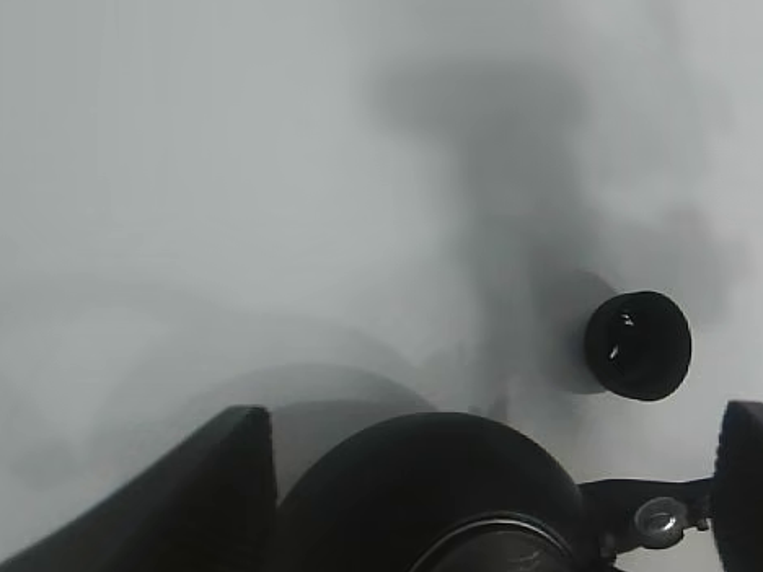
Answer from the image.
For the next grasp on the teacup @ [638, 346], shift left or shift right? Right.
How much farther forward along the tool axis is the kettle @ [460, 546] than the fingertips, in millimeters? 106 mm.
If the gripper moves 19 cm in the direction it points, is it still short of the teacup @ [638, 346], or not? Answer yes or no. Yes.
